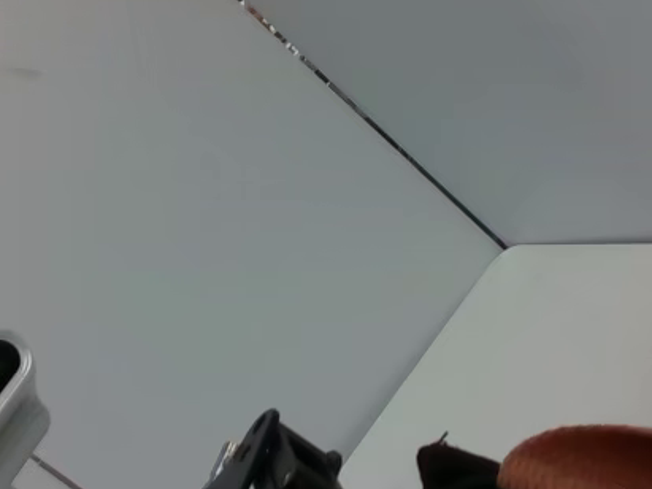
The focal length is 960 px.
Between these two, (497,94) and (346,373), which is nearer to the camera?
(497,94)

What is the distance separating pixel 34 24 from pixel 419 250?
0.387 m

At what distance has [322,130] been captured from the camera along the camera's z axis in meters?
0.855

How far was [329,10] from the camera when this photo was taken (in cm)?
74.8

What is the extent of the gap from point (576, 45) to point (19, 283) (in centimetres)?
46.6

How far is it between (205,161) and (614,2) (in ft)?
1.297

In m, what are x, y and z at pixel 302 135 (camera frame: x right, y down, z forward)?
(-0.021, -0.096, 0.849)

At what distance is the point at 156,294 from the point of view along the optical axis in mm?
812

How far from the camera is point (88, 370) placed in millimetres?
796

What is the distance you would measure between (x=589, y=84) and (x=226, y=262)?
0.356m

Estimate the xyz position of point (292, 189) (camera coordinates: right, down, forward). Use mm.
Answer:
(-30, -49, 849)

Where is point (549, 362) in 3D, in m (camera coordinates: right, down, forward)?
(0.165, 0.087, 0.713)

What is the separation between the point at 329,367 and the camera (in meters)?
0.867

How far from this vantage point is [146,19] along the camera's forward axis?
31.46 inches

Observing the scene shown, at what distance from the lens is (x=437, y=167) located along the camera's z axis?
855mm

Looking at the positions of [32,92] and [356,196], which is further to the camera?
[356,196]

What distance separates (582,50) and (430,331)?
0.378 m

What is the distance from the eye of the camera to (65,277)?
78.6cm

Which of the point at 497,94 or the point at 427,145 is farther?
the point at 427,145

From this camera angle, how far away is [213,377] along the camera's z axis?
2.731 ft

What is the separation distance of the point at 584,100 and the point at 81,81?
0.400m
